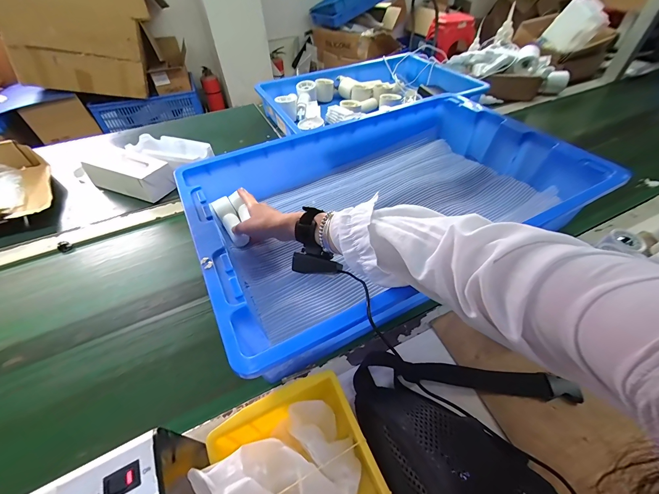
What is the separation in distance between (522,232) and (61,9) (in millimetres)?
2229

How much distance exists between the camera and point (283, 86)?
0.860m

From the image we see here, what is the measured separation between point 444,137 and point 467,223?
493 mm

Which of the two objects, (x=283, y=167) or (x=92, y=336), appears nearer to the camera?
(x=92, y=336)

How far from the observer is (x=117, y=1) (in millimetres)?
1503

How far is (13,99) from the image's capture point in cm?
159.7

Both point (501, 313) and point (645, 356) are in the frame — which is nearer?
point (645, 356)

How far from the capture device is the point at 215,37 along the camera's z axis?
6.189 ft

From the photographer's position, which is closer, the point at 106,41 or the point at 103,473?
the point at 103,473

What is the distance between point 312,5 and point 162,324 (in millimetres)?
2467

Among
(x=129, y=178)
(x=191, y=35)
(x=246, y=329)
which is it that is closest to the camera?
(x=246, y=329)

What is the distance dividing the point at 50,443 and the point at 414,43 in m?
2.571

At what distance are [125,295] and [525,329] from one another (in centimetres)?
52.7

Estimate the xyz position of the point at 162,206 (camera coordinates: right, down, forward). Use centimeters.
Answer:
(-34.6, -8.4, 59.7)

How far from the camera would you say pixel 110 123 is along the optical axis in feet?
6.001

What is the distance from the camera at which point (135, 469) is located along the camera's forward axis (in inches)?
7.36

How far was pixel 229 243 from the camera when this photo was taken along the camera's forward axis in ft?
1.672

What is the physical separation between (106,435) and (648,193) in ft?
3.223

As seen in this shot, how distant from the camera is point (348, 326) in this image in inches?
12.01

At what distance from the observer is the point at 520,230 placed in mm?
242

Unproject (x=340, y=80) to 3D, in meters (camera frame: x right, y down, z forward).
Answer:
(0.034, -0.510, 0.884)

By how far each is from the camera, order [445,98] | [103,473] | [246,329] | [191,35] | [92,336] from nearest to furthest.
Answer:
[103,473] → [246,329] → [92,336] → [445,98] → [191,35]

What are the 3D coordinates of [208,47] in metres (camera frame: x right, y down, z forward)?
(-0.808, -1.336, 1.931)
